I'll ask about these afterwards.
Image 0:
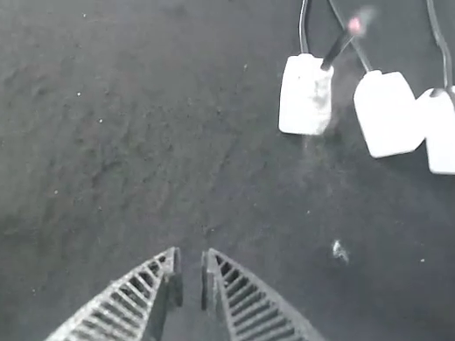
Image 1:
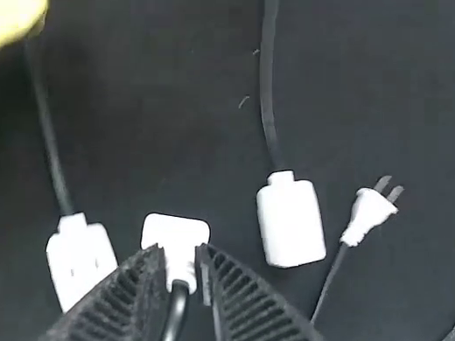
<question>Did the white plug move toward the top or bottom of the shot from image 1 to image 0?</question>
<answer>top</answer>
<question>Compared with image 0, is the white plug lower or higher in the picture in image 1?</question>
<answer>lower</answer>
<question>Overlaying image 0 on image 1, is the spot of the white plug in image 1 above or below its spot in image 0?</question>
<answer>below</answer>
